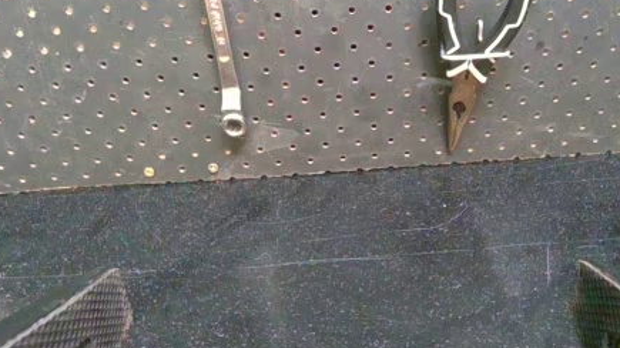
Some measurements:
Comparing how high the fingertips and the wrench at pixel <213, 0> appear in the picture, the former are lower.
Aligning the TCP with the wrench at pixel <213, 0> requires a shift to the left.
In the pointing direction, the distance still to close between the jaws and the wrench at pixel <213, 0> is 24cm.
